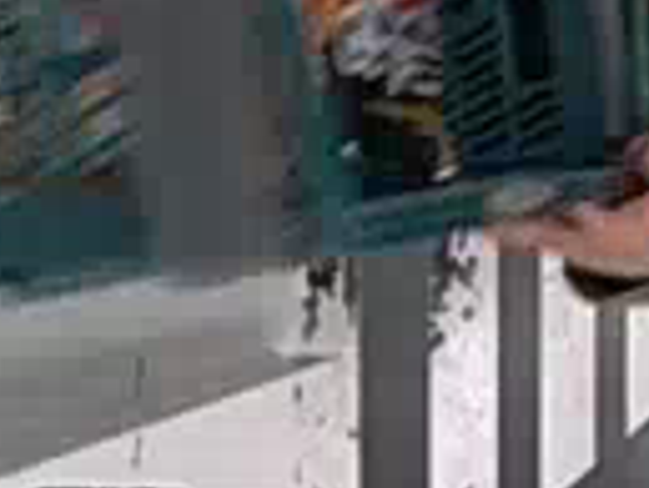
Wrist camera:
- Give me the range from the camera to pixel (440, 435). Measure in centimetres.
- 263.2 centimetres
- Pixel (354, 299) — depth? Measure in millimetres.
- 2272 millimetres
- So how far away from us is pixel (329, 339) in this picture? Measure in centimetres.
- 218.4 centimetres
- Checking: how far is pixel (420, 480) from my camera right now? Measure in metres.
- 2.555 metres
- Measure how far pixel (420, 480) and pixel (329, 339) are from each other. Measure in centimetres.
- 55.8 centimetres
